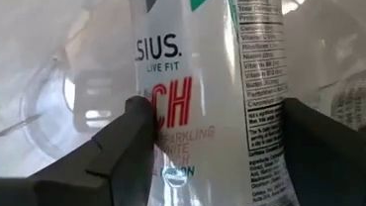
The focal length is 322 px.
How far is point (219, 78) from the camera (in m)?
0.095
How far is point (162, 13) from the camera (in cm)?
10.0
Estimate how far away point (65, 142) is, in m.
0.155
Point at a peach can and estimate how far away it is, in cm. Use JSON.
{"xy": [201, 28], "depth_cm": 9.6}
